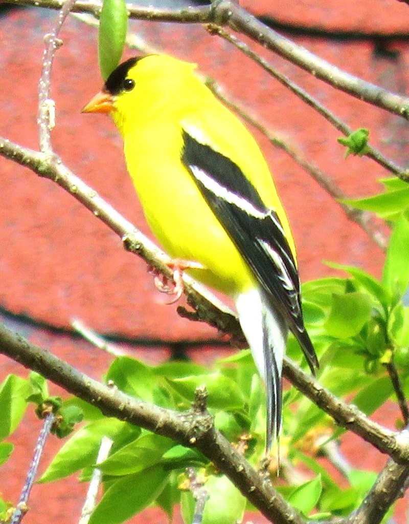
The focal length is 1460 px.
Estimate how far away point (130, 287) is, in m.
0.483
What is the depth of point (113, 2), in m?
0.312
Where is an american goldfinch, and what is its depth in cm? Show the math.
Position in the image: (211, 202)
Edges: (136, 58), (277, 438)
Span in the image = √((277 − 136)² + (438 − 58)²) = 405 px
Real span ≈ 11.5 cm
Distance from the camera = focal length × real span / span in the image = 1460 × 11.5 / 405 = 41.5 cm
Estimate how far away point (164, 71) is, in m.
0.481
